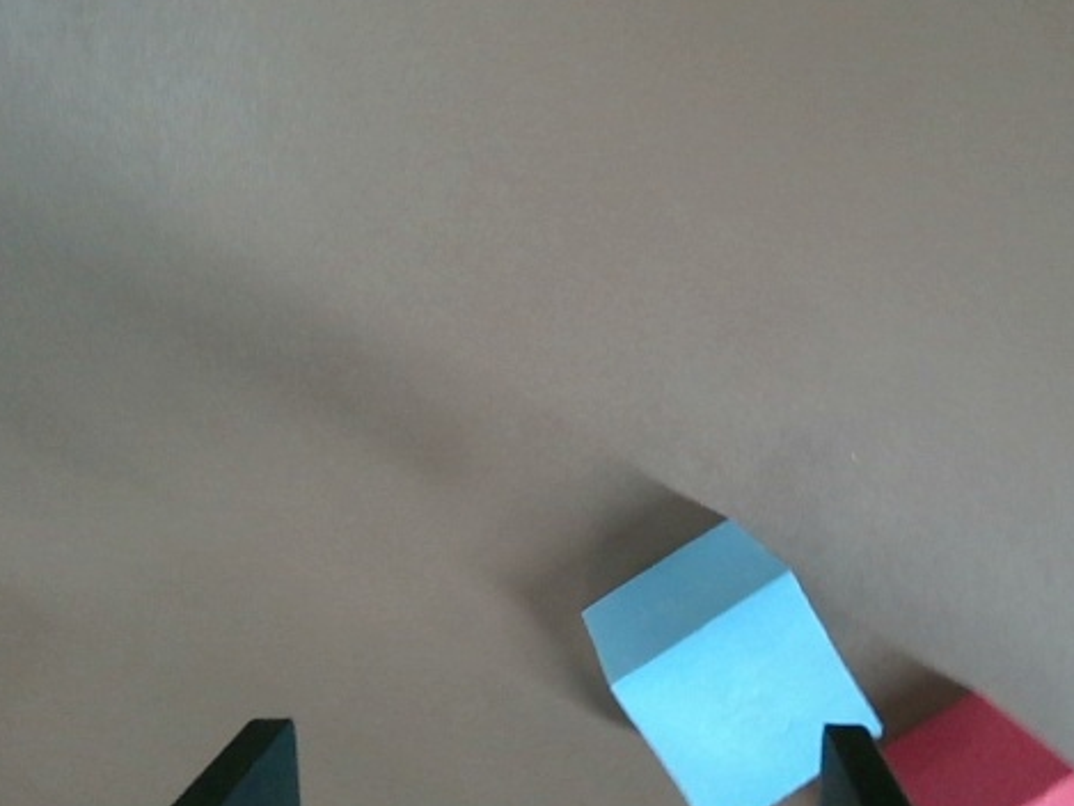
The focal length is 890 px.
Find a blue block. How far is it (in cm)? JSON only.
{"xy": [722, 662], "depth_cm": 24.7}
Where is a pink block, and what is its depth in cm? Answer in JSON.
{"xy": [976, 772], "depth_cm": 29.7}
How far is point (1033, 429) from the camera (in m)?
0.320
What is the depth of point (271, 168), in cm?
26.2
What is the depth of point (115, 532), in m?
0.272
